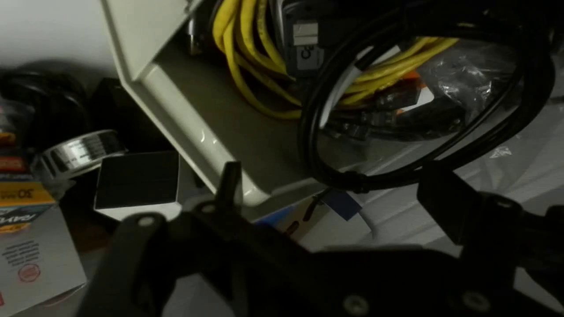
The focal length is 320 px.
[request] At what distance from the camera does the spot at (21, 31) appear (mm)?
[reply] Depth: 206 mm.
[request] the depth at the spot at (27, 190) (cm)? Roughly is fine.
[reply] About 20 cm from the camera.
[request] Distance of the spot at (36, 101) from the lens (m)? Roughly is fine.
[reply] It's about 0.22 m away.
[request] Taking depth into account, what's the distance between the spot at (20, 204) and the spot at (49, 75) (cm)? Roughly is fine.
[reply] Estimated: 9 cm.
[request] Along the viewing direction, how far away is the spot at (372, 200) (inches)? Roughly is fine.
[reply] The spot at (372, 200) sits about 15 in away.
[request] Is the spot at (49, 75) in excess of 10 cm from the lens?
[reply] Yes.
